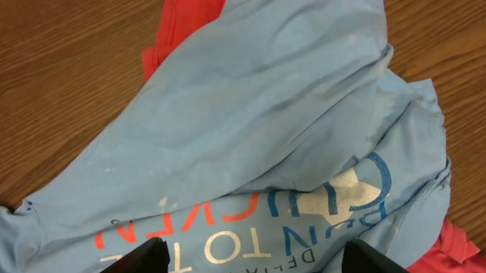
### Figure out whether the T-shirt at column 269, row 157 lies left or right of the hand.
Right.

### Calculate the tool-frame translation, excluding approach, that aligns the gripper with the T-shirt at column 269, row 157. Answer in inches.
Right 0.5in, then down 1.6in.

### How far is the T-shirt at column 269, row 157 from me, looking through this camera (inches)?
10.2in.

